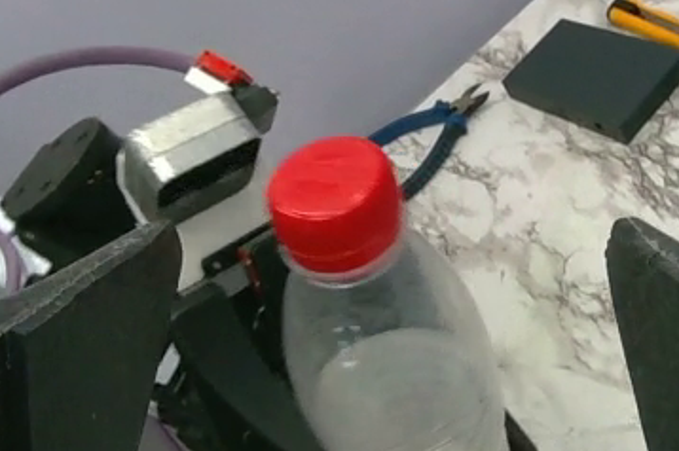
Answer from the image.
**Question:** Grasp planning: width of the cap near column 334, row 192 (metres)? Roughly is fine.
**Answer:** A gripper closing on the cap near column 334, row 192 needs an opening of about 0.03 m.

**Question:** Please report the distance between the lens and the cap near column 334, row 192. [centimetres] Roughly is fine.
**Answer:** From the lens, the cap near column 334, row 192 is about 17 cm away.

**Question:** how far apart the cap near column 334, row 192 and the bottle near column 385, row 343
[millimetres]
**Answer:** The distance separating the cap near column 334, row 192 and the bottle near column 385, row 343 is roughly 47 mm.

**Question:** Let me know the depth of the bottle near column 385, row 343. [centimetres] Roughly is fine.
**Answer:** The bottle near column 385, row 343 has a depth from the camera of 19 cm.

